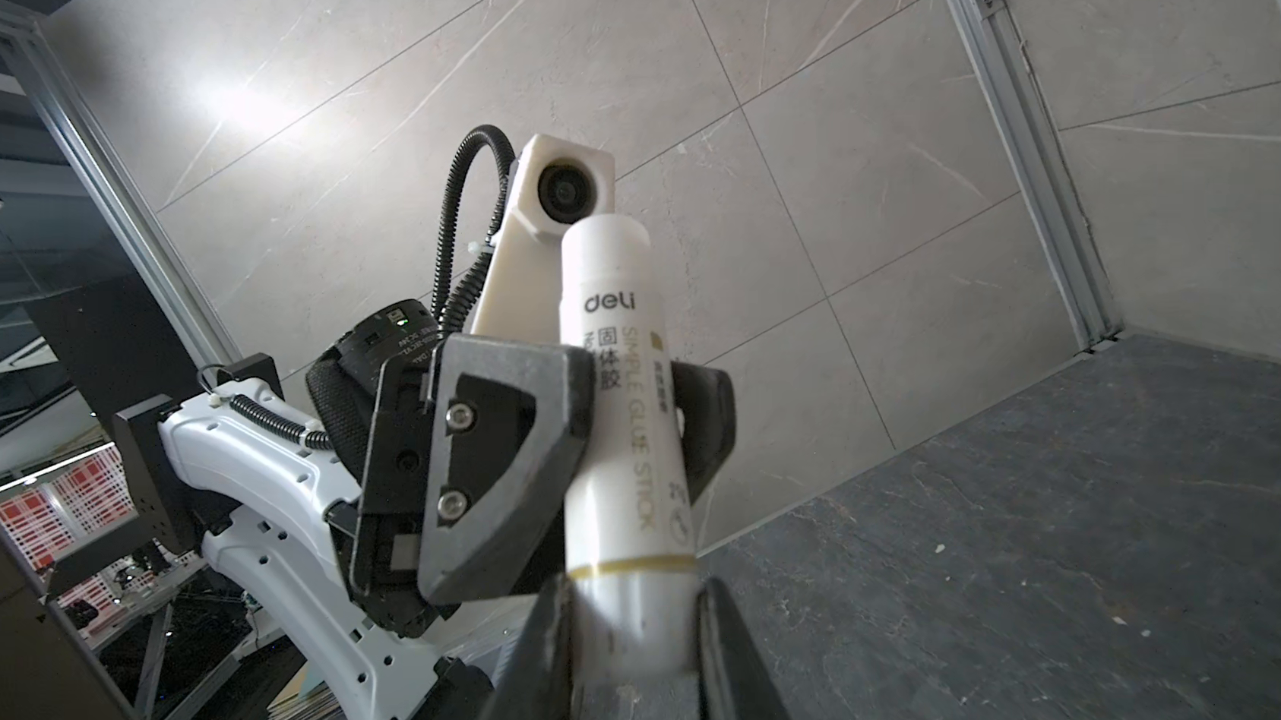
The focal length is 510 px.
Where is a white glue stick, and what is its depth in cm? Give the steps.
Position in the image: (628, 513)
Edge pixels: (600, 215), (641, 678)
Size in pixels = √((641 - 600)² + (678 - 215)²) = 465 px
True size ≈ 8.6 cm
Depth = focal length · true size / size in pixels = 510 · 8.6 / 465 = 9.4 cm
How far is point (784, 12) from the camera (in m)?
0.622
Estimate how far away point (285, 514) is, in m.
0.310
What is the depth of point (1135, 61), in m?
0.480
